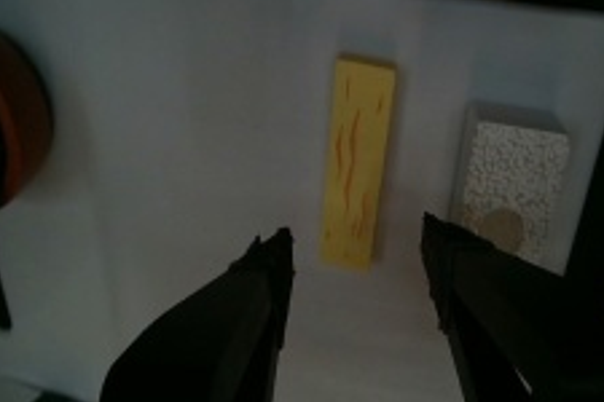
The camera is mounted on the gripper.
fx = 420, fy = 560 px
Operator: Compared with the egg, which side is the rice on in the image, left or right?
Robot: Right
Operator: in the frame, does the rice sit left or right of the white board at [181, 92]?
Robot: Right
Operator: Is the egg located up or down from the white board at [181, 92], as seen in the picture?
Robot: Down
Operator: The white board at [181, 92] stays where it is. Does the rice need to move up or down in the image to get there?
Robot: Up
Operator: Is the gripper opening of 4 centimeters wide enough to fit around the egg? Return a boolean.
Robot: True
